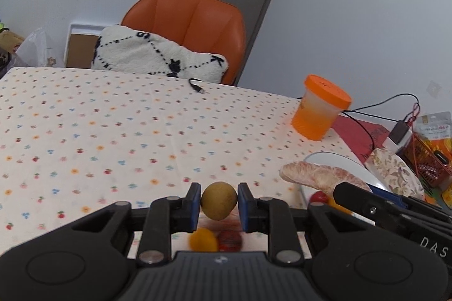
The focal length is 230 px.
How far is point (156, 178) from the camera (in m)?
0.246
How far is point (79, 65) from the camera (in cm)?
131.6
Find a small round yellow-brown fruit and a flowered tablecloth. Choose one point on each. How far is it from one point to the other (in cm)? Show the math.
Small round yellow-brown fruit: at (218, 200), depth ≈ 13.7 cm
Flowered tablecloth: at (97, 128), depth ≈ 27.5 cm
Difference across the image ≈ 16.6 cm
Depth difference = 27.5 − 13.7 = 13.8 cm
Straight-line distance = √(difference across the image² + depth difference²) = √(16.6² + 13.8²) = 21.6 cm
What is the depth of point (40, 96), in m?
0.278
